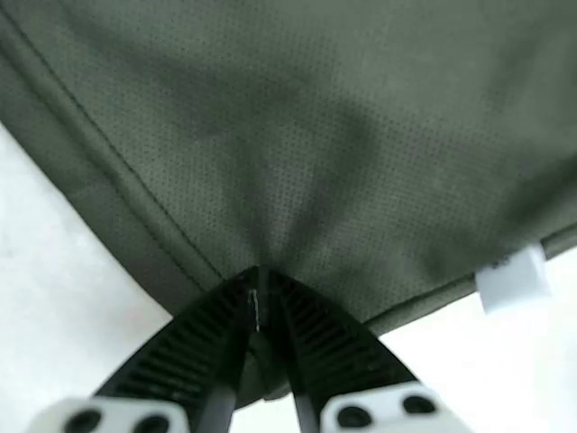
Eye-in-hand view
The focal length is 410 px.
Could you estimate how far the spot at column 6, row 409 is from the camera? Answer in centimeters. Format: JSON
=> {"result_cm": 15.1}
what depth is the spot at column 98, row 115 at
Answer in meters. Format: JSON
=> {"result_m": 0.111}
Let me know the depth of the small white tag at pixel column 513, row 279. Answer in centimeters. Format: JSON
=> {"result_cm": 11.7}
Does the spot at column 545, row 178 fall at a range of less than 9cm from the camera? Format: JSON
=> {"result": false}
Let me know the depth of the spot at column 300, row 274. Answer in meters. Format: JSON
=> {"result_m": 0.123}
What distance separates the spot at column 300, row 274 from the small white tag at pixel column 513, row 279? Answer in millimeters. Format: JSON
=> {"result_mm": 61}
